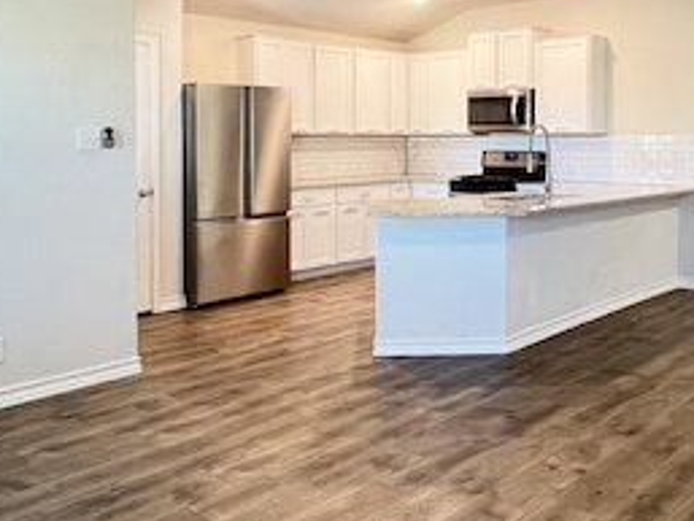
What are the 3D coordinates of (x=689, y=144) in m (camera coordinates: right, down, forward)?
(2.99, -1.02, 5.78)

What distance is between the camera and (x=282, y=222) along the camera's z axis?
6287mm

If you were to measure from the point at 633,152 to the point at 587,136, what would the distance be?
0.45 m

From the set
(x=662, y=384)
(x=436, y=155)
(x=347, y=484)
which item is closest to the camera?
(x=347, y=484)

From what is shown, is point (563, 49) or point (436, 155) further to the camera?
point (436, 155)

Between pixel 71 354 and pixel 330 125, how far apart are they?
371cm

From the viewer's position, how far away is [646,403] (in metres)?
3.62

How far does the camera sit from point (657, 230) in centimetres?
580

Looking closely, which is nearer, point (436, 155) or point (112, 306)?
point (112, 306)

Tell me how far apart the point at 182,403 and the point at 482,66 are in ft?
14.2

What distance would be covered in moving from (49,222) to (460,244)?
2313mm

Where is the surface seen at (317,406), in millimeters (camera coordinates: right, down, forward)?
(-118, 680, 3763)

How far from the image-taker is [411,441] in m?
3.31

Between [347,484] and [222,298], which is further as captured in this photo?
[222,298]

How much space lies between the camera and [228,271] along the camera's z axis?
604cm

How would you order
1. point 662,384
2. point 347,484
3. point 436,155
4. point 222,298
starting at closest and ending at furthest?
point 347,484
point 662,384
point 222,298
point 436,155

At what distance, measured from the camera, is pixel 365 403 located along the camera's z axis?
149 inches

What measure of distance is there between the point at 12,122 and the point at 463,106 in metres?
4.61

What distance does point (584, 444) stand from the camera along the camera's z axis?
10.5 feet

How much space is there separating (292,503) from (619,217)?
11.9ft

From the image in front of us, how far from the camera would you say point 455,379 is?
4.08m

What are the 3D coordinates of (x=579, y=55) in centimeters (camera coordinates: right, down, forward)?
(212, -187, 599)

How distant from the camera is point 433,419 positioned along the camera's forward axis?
354cm
